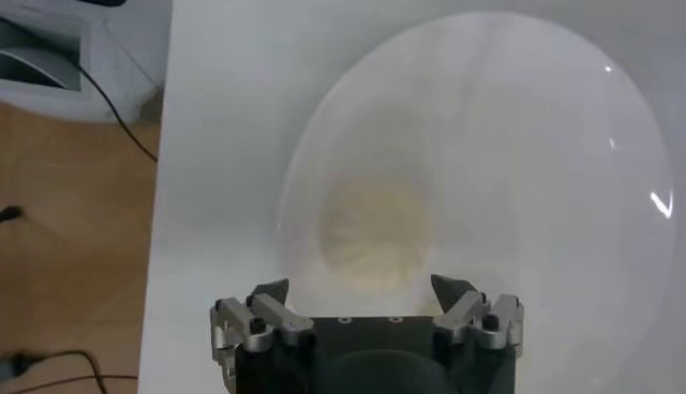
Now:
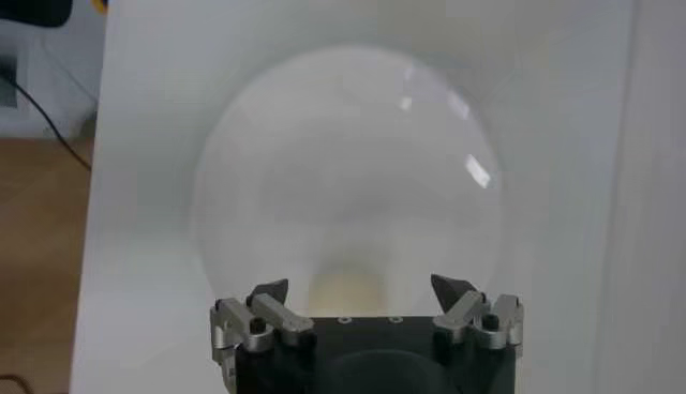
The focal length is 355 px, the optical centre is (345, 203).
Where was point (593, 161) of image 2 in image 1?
out of view
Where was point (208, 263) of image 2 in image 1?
[295, 294]
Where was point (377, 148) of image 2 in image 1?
[511, 147]
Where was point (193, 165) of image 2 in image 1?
[278, 168]
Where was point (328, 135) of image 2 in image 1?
[449, 130]
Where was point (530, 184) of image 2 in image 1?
out of view
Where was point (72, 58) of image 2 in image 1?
[132, 38]
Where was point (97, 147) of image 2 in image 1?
[163, 145]
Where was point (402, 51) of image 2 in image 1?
[549, 16]
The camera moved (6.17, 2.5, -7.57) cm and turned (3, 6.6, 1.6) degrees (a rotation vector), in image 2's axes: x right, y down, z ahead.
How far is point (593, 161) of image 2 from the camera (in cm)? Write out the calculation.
In image 1: out of view, so can't triangulate
Estimated depth ≈ 44.3 cm
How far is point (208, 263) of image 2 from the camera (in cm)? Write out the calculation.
In image 1: (295, 294)
Lens distortion: small
Without the rotation = (295, 294) rotated by (-3, -6.6, -1.6) degrees = (254, 318)
Parallax in y = 318 − 263 = 55 px
Pixels from centre = 318 − 203 = 115 px
Depth = (focal length × move down − pixels from centre × move ahead) / parallax = (355 × 2.5 − 115 × (-7.57)) / 55 = (887.5 − (-870.55)) / 55 = 1758.05 / 55 = 32.0 cm
